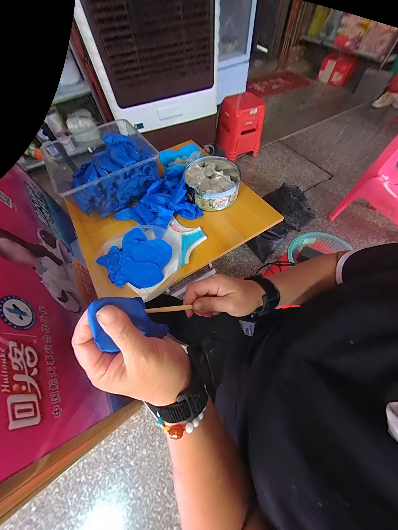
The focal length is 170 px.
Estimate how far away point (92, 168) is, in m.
0.528
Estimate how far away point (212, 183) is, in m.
0.569
